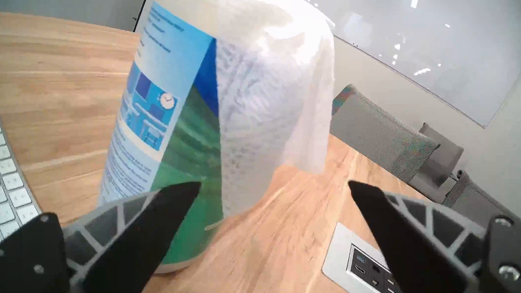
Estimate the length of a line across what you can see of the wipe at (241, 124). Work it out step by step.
Real size: about 12.5 cm
Endpoints: (123, 95), (326, 145)
Size in pixels = sqrt((326 - 123)^2 + (145 - 95)^2) = 209 px
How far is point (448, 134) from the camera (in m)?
2.121
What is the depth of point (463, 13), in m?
1.965
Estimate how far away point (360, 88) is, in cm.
242.4
